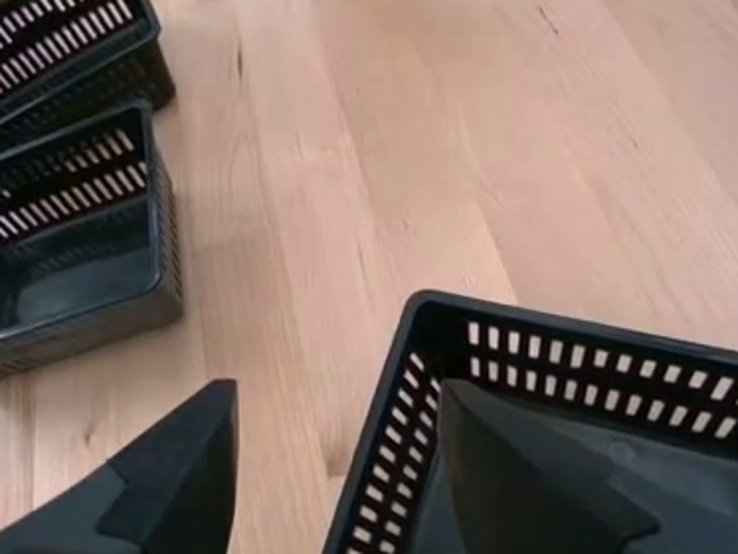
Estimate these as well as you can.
[request] please estimate depth for pixel [592, 287]
Answer in centimetres.
[reply] 28.1 centimetres
[request] Please report the distance between the lens and pixel [365, 30]. Answer in centimetres.
[reply] 38.2 centimetres
[request] What distance is pixel [663, 210] from the camera at, in centimetres?
[reply] 29.1 centimetres
[request] Could you check which is nearer to the camera, pixel [93, 277] or pixel [113, 48]?
[reply] Pixel [93, 277]
[request] Find the distance between pixel [644, 125] and the camera. Answer in centimetres.
[reply] 31.2 centimetres
[request] How far away does pixel [634, 287] sit from the point where this was shot, in centimetres?
[reply] 27.7 centimetres
